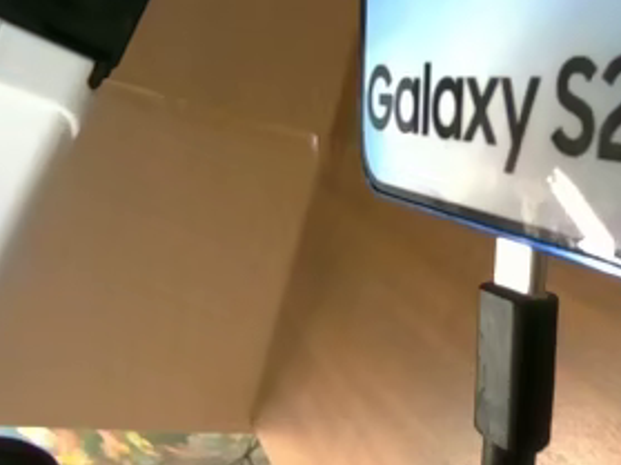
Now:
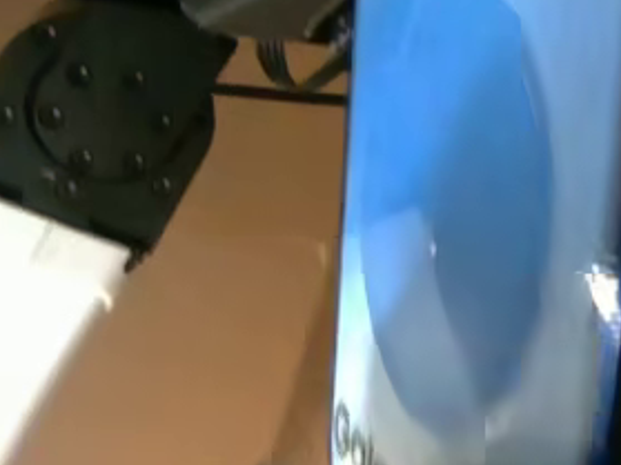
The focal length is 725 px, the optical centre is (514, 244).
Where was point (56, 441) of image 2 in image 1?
[49, 336]
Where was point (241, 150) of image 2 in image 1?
[224, 30]
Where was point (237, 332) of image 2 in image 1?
[229, 225]
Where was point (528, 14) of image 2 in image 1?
out of view
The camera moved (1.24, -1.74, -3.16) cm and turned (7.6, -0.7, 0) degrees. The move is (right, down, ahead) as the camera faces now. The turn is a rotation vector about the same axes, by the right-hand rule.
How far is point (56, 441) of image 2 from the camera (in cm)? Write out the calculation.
Same point in image 1: (49, 336)
Lens distortion: small
Without the rotation = (49, 336) rotated by (-7.6, 0.7, 0) degrees = (50, 435)
Shift in x = 50 − 56 = -6 px, too small to triangulate
Estimated depth ≈ 82.6 cm
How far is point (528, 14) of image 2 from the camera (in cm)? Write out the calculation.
Same point in image 1: out of view, so can't triangulate
Estimated depth ≈ 6.8 cm
